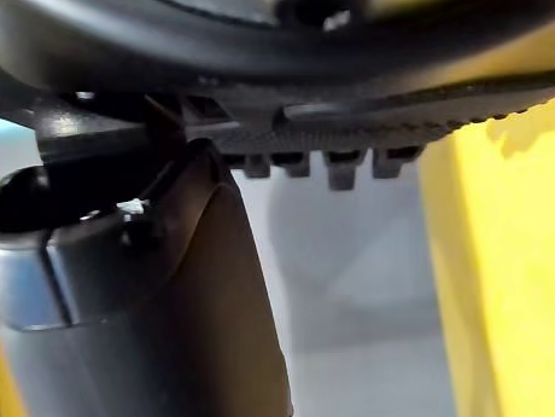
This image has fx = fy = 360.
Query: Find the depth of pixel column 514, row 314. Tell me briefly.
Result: I'd estimate 245 millimeters.
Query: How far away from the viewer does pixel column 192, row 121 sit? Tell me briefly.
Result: 75 millimeters from the camera.
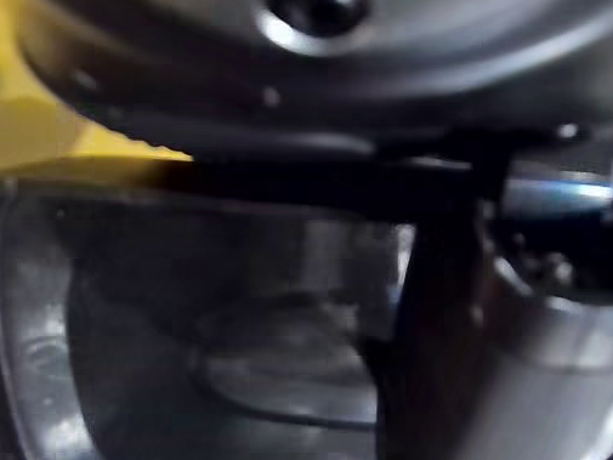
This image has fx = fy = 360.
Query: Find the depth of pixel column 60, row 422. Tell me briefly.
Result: I'd estimate 130 millimeters.
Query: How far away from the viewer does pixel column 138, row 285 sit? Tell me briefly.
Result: 112 millimeters from the camera.
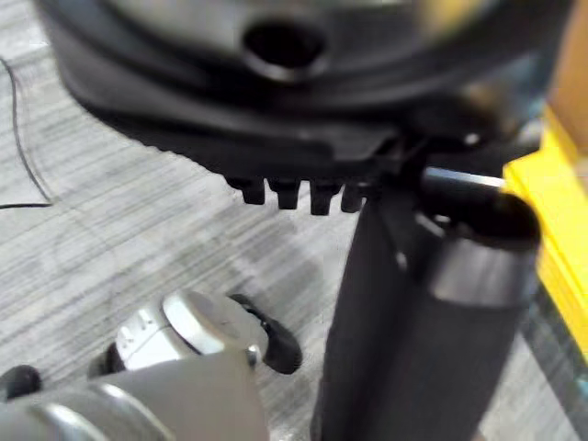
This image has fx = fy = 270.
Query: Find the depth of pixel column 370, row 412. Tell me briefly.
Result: I'd estimate 65 millimeters.
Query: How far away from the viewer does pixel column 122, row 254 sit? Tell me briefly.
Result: 542 millimeters from the camera.
